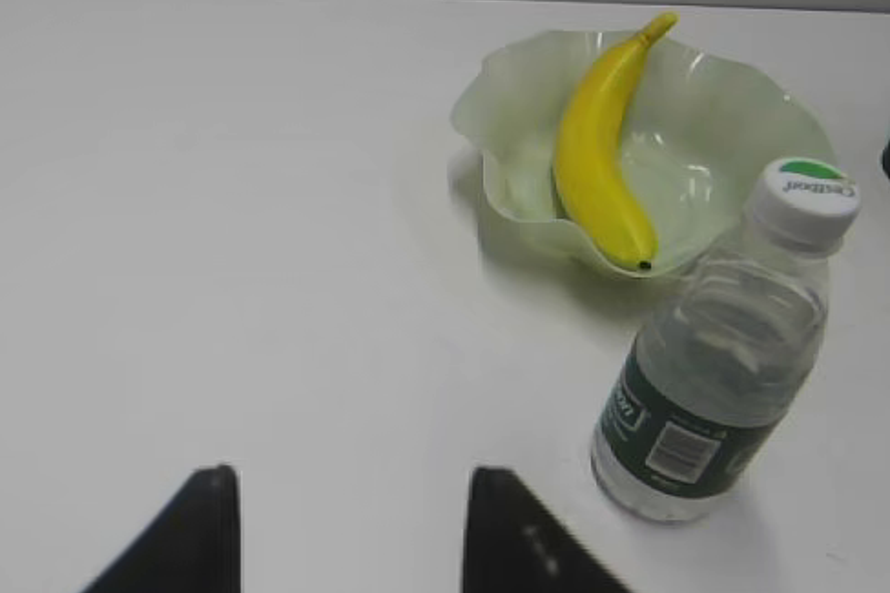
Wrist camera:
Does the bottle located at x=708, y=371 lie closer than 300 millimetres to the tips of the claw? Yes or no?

Yes

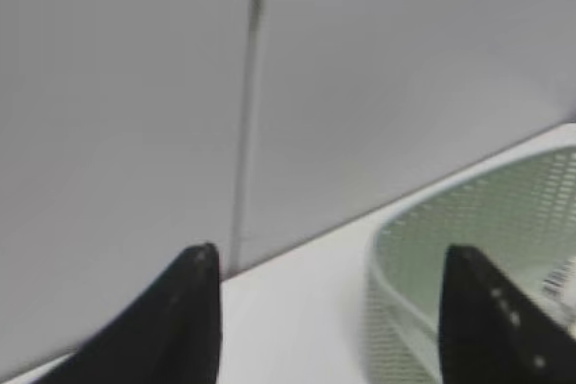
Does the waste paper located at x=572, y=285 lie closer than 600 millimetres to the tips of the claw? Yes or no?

Yes

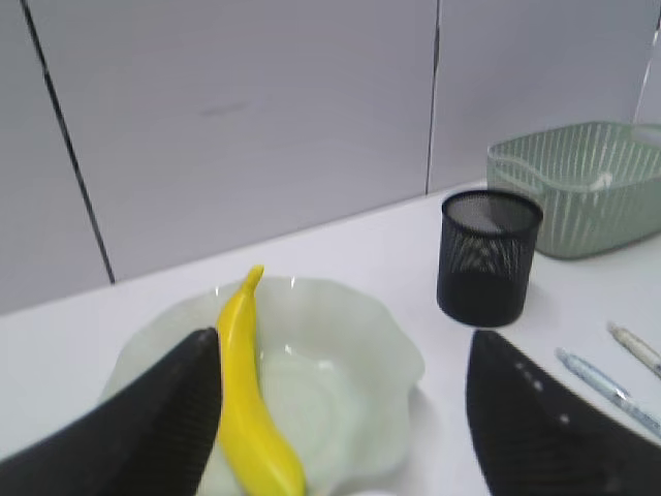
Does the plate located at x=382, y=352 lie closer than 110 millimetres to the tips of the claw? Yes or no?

No

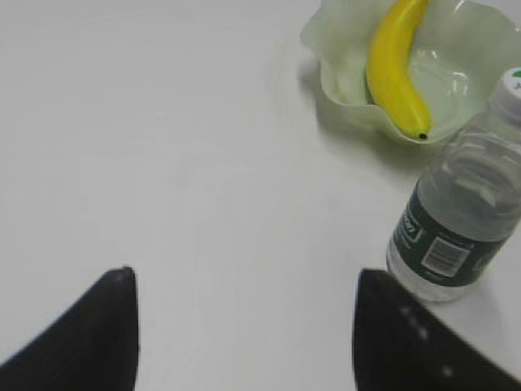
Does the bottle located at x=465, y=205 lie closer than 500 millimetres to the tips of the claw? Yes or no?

Yes

